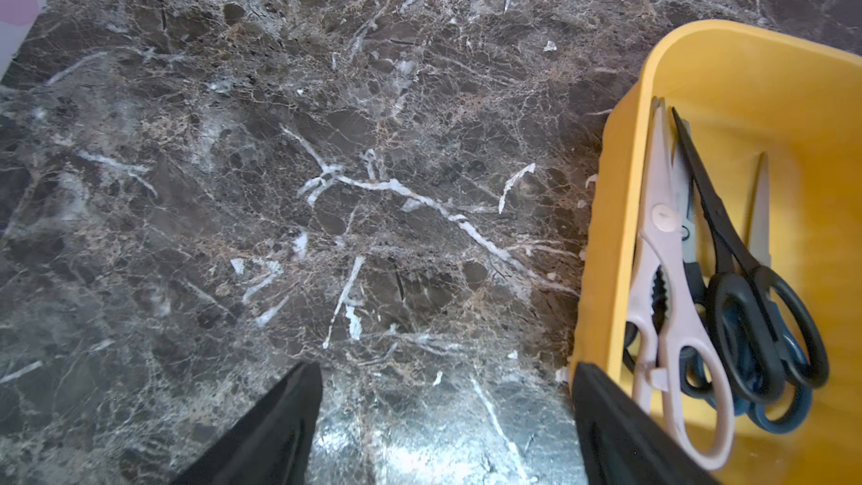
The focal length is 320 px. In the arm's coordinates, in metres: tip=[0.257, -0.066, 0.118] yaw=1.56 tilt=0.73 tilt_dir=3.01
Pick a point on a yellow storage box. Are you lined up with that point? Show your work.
Yellow storage box: at (777, 94)
Going straight down, the gripper lands at: (428, 330)
Offset right in the picture ≈ 0.220 m
Offset up in the picture ≈ 0.136 m
Picture right, in the arm's axes = (cos(yaw), sin(yaw)) = (cos(1.56), sin(1.56)) = (0.011, 1.000)
Picture up, in the arm's axes = (-sin(yaw), cos(yaw)) = (-1.000, 0.011)
Move = offset right × picture right + offset up × picture up = 0.220 × (0.011, 1.000) + 0.136 × (-1.000, 0.011) = (-0.134, 0.221) m
Target = tip + move = (0.257, -0.066) + (-0.134, 0.221) = (0.123, 0.155) m
Length of the move = √((-0.134)² + 0.221²) = 0.258 m
Lined up (within 0.02 m)? 0.258 ≥ 0.02, so no
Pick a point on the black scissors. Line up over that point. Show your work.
Black scissors: at (736, 291)
Going straight down, the gripper lands at: (428, 330)
Offset right in the picture ≈ 0.181 m
Offset up in the picture ≈ 0.022 m
Picture right, in the arm's axes = (cos(yaw), sin(yaw)) = (cos(1.56), sin(1.56)) = (0.011, 1.000)
Picture up, in the arm's axes = (-sin(yaw), cos(yaw)) = (-1.000, 0.011)
Move = offset right × picture right + offset up × picture up = 0.181 × (0.011, 1.000) + 0.022 × (-1.000, 0.011) = (-0.020, 0.181) m
Target = tip + move = (0.257, -0.066) + (-0.020, 0.181) = (0.237, 0.115) m
Length of the move = √((-0.020)² + 0.181²) = 0.182 m
Lined up to begin with (within 0.02 m)? 0.182 ≥ 0.02, so no
